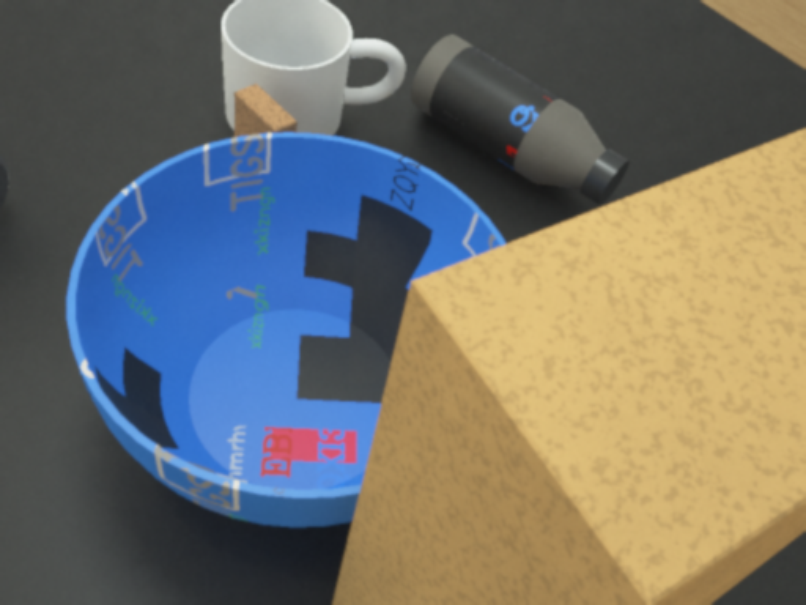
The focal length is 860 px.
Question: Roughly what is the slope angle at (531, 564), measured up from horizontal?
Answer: About 90°.

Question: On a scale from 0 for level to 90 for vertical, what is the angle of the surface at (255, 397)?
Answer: About 0°.

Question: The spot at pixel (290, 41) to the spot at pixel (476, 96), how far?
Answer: About 12.2 centimeters.

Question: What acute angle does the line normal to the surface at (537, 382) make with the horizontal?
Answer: About 90°.

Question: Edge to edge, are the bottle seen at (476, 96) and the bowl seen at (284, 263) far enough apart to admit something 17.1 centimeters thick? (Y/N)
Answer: N.

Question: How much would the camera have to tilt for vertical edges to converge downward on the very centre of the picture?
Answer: About 38°.

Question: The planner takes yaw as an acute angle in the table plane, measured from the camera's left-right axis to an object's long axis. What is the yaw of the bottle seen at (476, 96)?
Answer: About 39°.

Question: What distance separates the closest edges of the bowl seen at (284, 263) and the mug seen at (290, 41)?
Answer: About 7.8 centimeters.

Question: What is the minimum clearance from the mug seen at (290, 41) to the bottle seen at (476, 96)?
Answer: About 0.6 centimeters.

